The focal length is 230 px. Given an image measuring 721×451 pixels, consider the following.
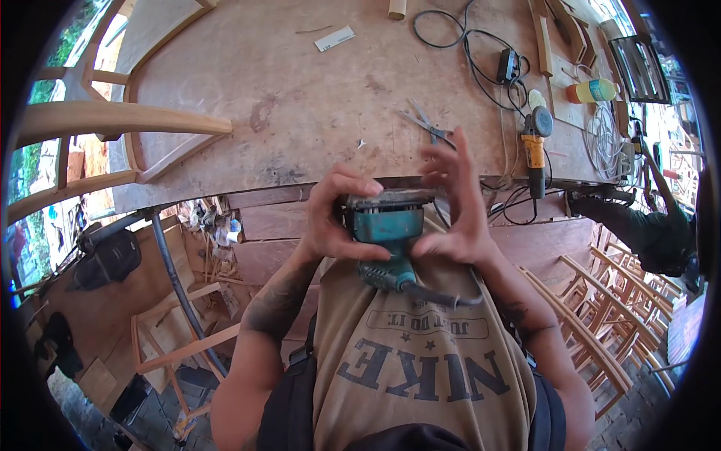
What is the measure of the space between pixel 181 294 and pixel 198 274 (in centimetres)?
81.0

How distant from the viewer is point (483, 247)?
10.67 inches

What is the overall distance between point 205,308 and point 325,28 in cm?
203.8

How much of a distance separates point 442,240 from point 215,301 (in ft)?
6.26

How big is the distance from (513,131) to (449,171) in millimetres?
491

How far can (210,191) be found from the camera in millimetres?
576

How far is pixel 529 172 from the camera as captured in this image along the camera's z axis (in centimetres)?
57.0

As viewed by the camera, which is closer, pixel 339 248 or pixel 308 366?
pixel 308 366

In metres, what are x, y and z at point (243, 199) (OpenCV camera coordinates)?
(-0.768, -0.149, 1.348)

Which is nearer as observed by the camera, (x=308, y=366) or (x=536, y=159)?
(x=308, y=366)

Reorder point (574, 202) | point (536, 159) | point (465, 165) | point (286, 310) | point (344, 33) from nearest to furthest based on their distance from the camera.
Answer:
1. point (465, 165)
2. point (286, 310)
3. point (344, 33)
4. point (536, 159)
5. point (574, 202)

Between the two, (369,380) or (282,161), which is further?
(282,161)

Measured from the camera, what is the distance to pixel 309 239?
31.0 cm

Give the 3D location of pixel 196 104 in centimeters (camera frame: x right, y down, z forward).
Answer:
(-50.1, -35.6, 49.4)

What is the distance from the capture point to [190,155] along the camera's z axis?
1.722 feet

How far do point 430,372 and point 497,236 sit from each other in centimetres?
153.4

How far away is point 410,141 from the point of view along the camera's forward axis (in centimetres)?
56.7

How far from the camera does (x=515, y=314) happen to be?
0.953 feet

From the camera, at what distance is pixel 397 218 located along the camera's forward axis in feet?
0.86

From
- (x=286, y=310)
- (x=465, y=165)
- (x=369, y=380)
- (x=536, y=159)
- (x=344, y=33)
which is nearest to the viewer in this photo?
(x=369, y=380)

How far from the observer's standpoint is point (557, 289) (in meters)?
1.63

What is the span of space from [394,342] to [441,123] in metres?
0.54

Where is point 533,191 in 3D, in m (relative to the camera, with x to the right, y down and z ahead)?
(0.534, -0.095, 0.573)
